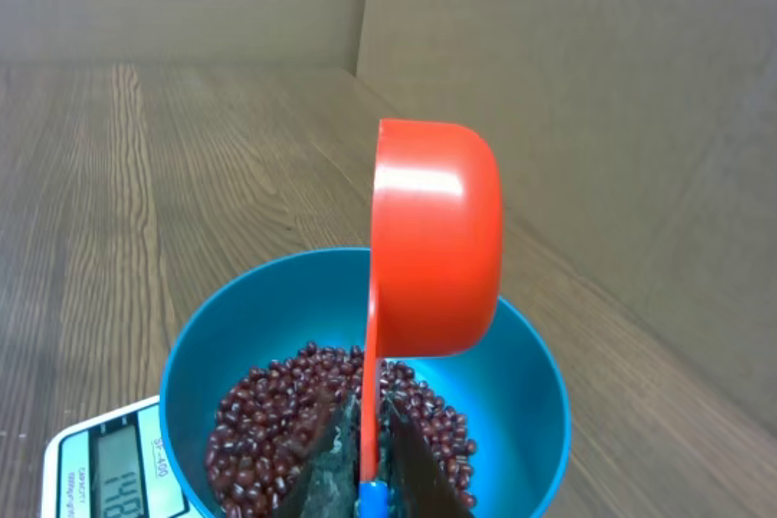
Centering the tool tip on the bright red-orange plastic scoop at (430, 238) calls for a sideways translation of 1.0 centimeters right.
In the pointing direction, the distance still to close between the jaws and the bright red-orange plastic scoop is 1.5 centimeters.
